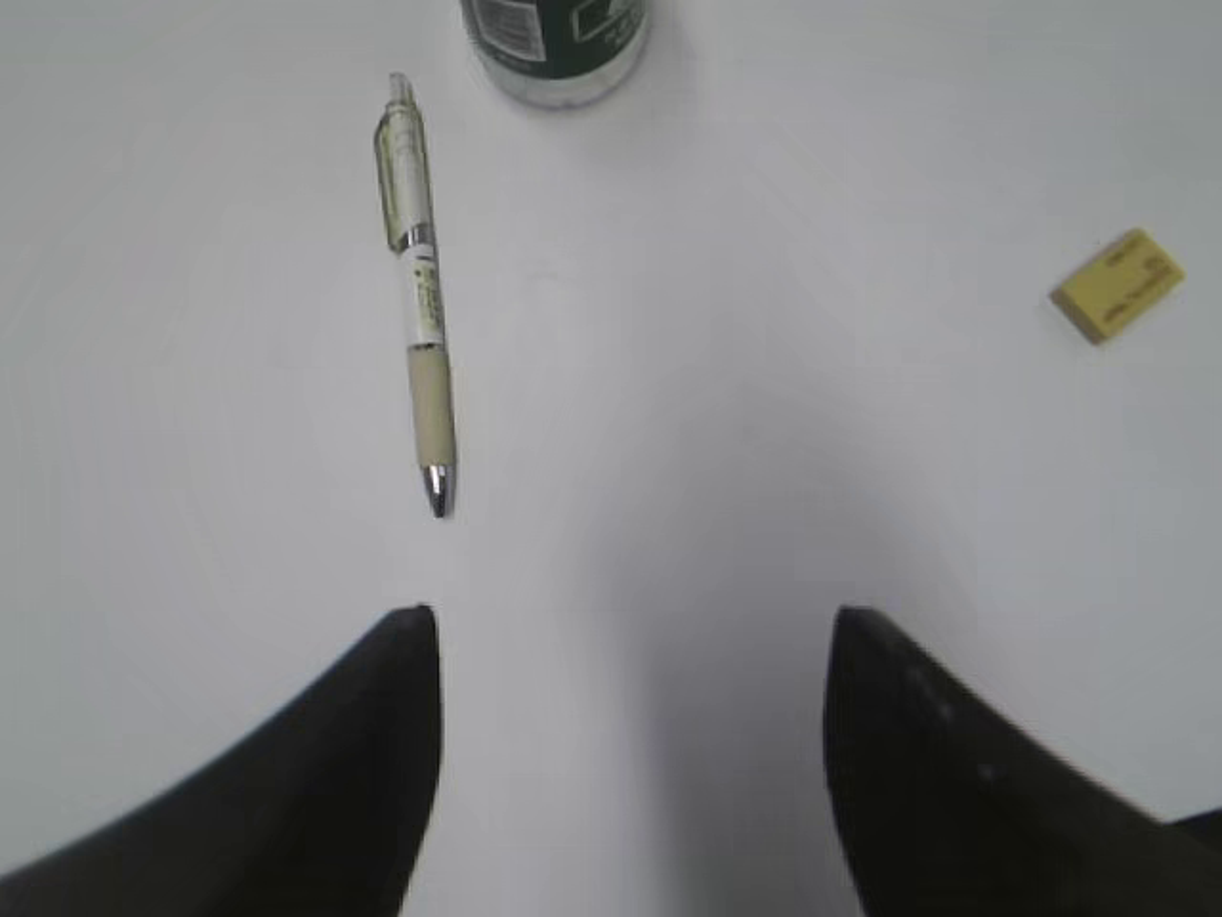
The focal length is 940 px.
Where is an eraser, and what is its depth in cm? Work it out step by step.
Position in the image: (1117, 283)
Edge pixels: (1073, 322), (1161, 248)
Size in the image = sqrt((1161 - 1073)^2 + (322 - 248)^2) = 115 px
Real size ≈ 3.4 cm
Depth = focal length * real size / size in the image = 940 * 3.4 / 115 = 27.8 cm
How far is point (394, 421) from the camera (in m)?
0.305
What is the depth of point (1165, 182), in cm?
30.8
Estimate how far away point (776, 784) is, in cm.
28.9
